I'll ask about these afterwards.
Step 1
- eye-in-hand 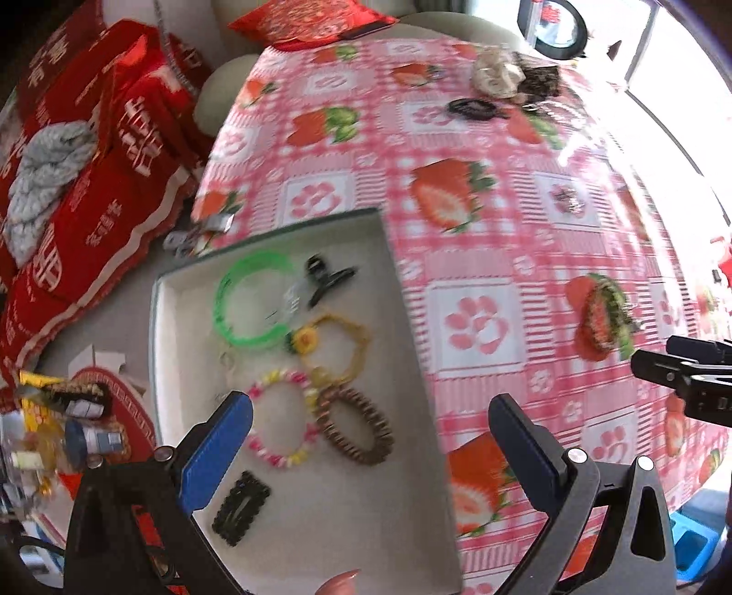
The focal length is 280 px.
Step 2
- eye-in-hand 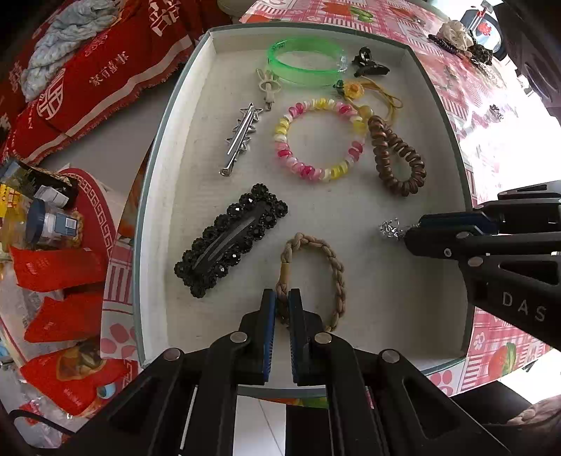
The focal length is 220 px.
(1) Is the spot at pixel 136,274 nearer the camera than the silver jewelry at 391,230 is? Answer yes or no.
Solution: Yes.
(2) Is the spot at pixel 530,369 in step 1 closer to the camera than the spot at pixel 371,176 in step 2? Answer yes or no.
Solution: No.
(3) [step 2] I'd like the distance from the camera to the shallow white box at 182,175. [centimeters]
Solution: 13.9
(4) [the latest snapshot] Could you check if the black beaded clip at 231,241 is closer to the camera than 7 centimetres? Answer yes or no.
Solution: No.
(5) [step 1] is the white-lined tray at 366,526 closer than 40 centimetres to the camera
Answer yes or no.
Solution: Yes.
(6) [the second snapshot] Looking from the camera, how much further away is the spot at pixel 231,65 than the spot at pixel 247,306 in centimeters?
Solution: 2.8
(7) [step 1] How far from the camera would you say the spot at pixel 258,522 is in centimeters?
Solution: 16.6
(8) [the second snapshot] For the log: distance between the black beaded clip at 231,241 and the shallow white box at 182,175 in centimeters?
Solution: 6.5
